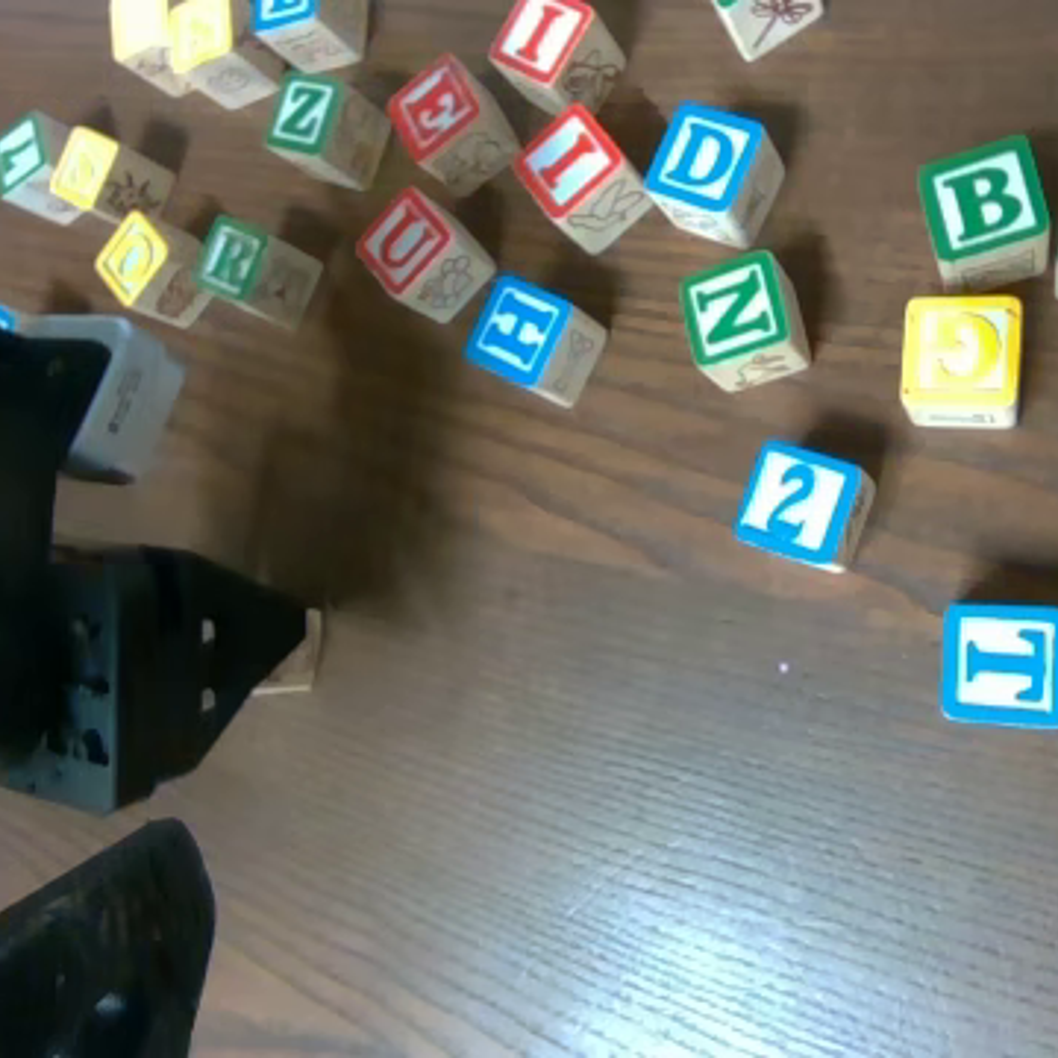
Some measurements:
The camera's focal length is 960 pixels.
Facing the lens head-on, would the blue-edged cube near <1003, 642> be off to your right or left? Left.
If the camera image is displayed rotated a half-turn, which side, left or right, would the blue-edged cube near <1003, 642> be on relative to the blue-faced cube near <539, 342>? Left.
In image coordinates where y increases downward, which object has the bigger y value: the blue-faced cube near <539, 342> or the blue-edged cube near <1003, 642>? The blue-edged cube.
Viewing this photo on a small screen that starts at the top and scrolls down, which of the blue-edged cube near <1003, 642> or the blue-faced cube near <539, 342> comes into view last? The blue-edged cube.
